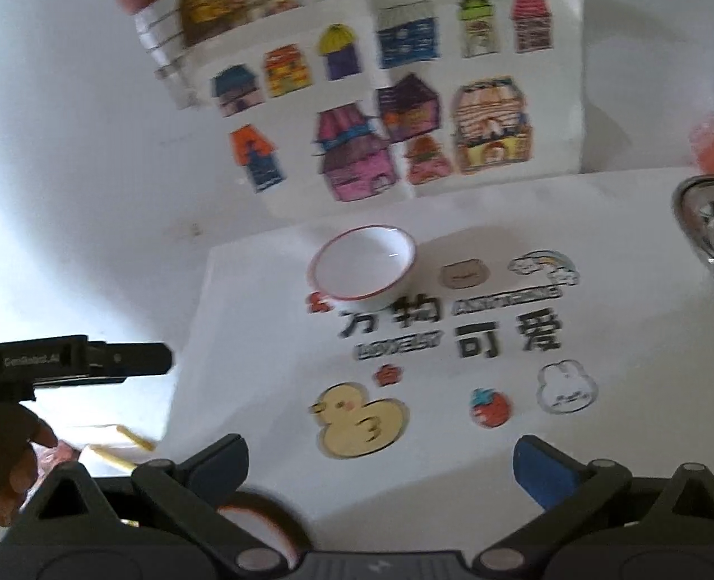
Is point (110,402) nearer the camera than point (592,424) is? True or false? -> False
Identify whichever of point (137,89) and point (677,334) lies farther from the camera. -> point (137,89)
distance point (137,89) and point (152,95)
Use inches. Just the number. -> 0.8
Which is the far one, point (152,95) or point (585,411)? -> point (152,95)
